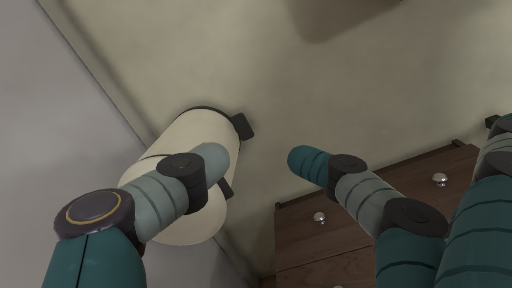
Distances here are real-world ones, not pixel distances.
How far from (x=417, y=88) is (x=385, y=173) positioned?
0.287 meters

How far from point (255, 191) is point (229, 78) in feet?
1.459

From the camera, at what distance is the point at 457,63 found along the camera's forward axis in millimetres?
746

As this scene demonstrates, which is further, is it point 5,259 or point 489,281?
point 5,259

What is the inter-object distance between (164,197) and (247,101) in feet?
2.305

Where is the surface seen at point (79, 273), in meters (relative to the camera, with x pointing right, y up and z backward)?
(-0.064, -0.047, -0.090)

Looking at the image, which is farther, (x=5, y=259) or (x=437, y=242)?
(x=5, y=259)

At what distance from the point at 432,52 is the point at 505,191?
83.8cm

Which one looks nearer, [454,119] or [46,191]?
[46,191]

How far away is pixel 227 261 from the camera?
102.9cm

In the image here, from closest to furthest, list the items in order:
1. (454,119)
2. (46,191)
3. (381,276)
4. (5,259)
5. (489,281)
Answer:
(489,281) < (381,276) < (5,259) < (46,191) < (454,119)

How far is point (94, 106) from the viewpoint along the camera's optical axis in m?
0.693

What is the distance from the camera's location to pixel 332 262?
653 mm

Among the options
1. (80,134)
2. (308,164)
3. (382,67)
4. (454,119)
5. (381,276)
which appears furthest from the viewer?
(454,119)

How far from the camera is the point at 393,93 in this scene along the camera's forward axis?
0.793 metres

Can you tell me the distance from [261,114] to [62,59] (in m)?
0.570

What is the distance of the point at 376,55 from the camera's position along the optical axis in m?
0.746

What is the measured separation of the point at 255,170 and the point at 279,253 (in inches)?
11.99

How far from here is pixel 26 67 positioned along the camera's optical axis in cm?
55.6

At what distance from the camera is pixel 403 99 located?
2.625 ft

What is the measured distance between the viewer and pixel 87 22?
0.737 meters

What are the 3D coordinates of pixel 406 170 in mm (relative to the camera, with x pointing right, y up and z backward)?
(484, -85, -805)

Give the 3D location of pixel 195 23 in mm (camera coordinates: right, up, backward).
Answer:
(-176, 350, -727)
